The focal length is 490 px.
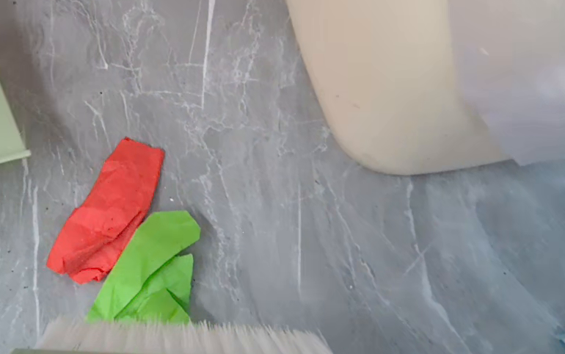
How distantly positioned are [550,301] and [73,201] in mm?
290

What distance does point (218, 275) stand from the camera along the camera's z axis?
282mm

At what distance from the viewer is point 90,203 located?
26.6 cm

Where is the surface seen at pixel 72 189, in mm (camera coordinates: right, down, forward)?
(-128, 7, 279)

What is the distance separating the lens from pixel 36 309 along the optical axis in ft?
0.813

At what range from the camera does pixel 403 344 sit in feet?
0.966

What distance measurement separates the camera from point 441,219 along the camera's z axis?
13.12 inches

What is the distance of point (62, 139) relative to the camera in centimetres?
29.0

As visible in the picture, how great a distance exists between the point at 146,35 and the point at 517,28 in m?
0.239

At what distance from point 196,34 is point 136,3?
49 mm

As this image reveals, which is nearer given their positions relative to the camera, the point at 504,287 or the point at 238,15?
the point at 504,287

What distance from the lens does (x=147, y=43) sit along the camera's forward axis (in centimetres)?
33.3

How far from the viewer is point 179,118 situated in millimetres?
316

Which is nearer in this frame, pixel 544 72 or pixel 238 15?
pixel 544 72

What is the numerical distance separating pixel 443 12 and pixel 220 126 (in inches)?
6.01

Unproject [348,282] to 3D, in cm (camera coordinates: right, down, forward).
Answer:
(3.5, 5.8, 30.1)

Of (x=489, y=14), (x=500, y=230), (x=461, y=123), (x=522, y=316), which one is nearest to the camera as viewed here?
(x=489, y=14)

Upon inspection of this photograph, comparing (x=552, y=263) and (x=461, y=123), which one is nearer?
(x=461, y=123)

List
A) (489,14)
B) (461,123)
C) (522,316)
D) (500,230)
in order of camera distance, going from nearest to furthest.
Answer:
(489,14), (461,123), (522,316), (500,230)

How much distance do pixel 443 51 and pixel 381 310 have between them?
142 mm

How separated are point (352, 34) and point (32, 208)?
20.1 centimetres

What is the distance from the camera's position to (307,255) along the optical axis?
0.301m

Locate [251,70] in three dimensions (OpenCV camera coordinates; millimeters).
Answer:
(-25, -69, 344)
